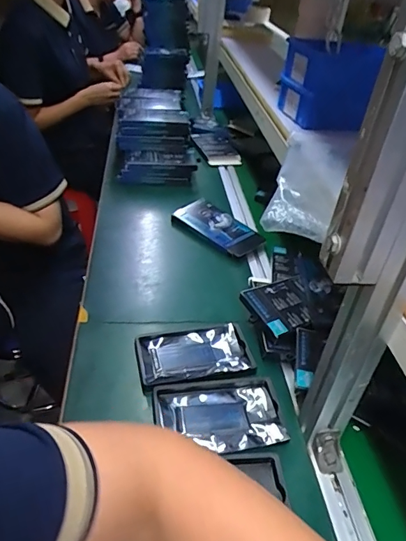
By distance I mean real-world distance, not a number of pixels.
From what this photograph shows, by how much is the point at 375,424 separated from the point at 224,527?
12.52 inches

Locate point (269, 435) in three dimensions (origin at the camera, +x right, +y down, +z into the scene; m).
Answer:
(0.079, 0.196, 0.505)

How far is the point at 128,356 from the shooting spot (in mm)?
598

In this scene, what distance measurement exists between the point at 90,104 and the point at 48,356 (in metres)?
0.755

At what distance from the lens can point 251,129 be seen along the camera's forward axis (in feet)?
4.078

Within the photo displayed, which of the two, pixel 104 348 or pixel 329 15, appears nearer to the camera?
pixel 104 348

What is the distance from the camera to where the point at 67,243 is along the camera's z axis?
3.318 feet

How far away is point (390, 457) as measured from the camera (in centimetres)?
51.5

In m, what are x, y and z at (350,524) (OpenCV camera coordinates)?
(0.160, 0.276, 0.461)

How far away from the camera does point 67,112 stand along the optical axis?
1.274 metres

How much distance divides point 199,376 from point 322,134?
457mm

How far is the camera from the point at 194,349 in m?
0.616

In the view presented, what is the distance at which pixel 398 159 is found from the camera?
0.988 ft

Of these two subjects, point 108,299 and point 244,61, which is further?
point 244,61

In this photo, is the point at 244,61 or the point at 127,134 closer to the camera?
the point at 127,134

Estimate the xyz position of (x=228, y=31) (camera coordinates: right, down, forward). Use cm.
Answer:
(7.4, -70.4, 125.2)

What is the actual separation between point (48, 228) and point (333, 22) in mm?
638

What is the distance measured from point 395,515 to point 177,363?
1.039ft

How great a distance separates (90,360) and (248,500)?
0.372 metres

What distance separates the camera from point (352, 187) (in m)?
0.337

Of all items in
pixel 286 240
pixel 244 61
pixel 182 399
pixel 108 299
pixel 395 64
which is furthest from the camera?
pixel 244 61

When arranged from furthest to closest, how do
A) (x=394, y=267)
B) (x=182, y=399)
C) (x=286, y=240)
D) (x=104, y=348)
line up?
(x=286, y=240) > (x=104, y=348) > (x=182, y=399) > (x=394, y=267)

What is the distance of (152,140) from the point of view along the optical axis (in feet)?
3.293
